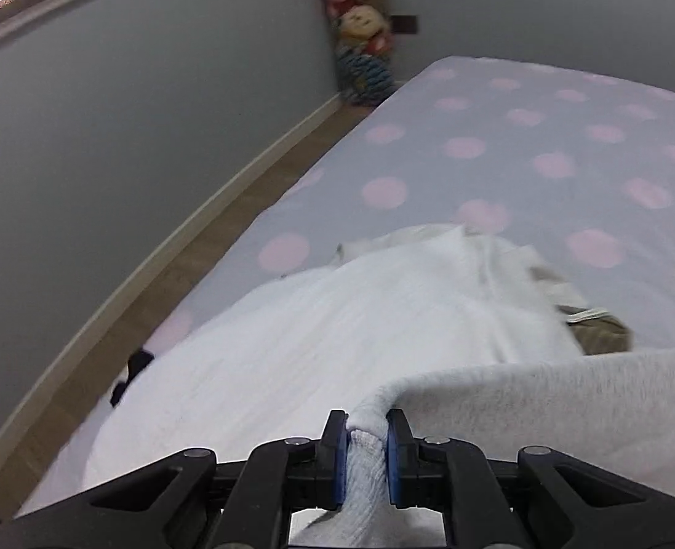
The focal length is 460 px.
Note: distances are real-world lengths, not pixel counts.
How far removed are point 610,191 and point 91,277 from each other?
4.360 ft

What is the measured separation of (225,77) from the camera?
1.521 meters

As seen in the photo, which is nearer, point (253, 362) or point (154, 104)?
point (253, 362)

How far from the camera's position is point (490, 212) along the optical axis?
55.5 centimetres

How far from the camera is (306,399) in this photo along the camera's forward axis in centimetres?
24.4

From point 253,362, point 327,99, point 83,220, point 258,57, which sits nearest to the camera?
point 253,362

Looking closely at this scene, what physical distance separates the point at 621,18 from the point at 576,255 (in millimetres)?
1456

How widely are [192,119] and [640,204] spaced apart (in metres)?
1.374

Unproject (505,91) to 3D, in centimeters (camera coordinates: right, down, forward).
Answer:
(34.1, -38.7, 84.5)

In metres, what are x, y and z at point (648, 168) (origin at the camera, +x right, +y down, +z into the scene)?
(0.480, -0.177, 0.576)

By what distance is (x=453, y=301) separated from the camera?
0.289 metres

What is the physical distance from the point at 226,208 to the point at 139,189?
0.405 metres

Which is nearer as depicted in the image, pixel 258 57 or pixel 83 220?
pixel 83 220

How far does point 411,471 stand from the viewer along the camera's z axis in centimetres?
9.4

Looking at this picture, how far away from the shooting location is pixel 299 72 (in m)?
1.859

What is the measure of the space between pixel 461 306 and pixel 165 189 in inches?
53.34

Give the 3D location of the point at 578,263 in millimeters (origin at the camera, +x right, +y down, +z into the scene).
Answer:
(270, -16, 461)

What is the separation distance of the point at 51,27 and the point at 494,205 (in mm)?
1200

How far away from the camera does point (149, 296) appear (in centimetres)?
138.6

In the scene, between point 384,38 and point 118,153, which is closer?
point 118,153

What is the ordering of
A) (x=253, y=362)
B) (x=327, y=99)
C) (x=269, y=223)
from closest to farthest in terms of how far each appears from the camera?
(x=253, y=362) → (x=269, y=223) → (x=327, y=99)

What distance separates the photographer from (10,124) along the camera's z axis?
0.905 metres

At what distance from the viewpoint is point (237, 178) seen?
1.705 metres
